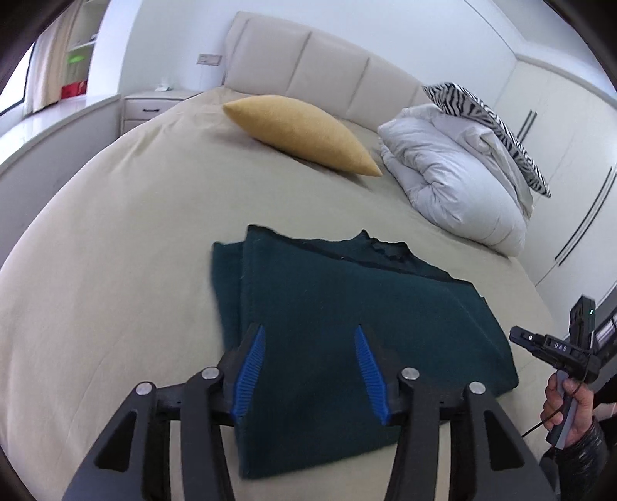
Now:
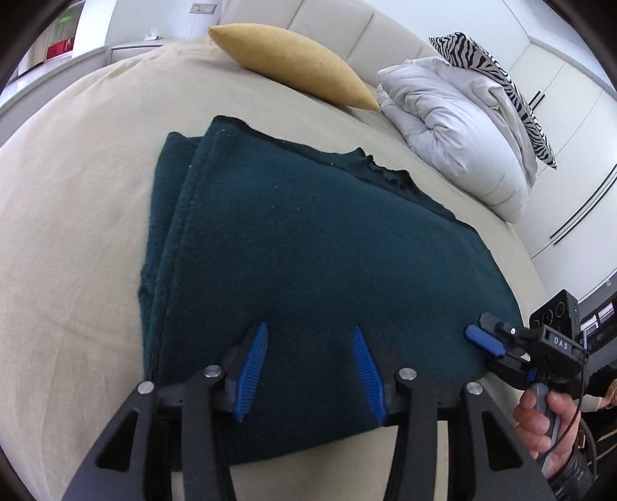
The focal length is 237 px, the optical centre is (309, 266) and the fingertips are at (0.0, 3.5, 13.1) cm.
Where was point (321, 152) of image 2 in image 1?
[333, 242]
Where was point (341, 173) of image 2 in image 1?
[350, 264]
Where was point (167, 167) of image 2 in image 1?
[221, 278]
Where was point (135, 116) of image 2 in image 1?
[177, 215]
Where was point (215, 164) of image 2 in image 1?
[259, 276]
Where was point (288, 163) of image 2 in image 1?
[309, 263]
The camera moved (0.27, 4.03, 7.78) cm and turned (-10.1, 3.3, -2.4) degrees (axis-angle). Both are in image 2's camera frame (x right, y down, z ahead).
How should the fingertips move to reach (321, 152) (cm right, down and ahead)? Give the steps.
Match in image 1: (333, 242)
Lens distortion: too large to triangulate
Estimated depth ≈ 24.8 cm
Right of the camera ≈ 1.3 cm
Down from the camera ≈ -13.0 cm
From the fingertips = (right, down, depth) - fingertips = (1.3, -13.0, 24.8) - (0.0, 3.5, 13.1) = (1.3, -16.5, 11.7) cm
Is that point where the fingertips would close? no
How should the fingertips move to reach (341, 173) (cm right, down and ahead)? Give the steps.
Match in image 1: (350, 264)
Lens distortion: too large to triangulate
Estimated depth ≈ 22.0 cm
Right of the camera ≈ 3.1 cm
Down from the camera ≈ -9.2 cm
From the fingertips = (right, down, depth) - fingertips = (3.1, -9.2, 22.0) - (0.0, 3.5, 13.1) = (3.1, -12.7, 8.9) cm
Is that point where the fingertips would close? no
